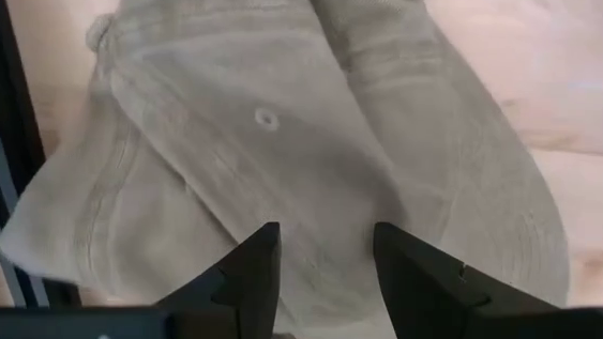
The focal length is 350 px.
Where in the image can you see the tan hat?
(273, 144)
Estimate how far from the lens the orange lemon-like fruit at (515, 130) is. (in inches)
I can't spot any orange lemon-like fruit.
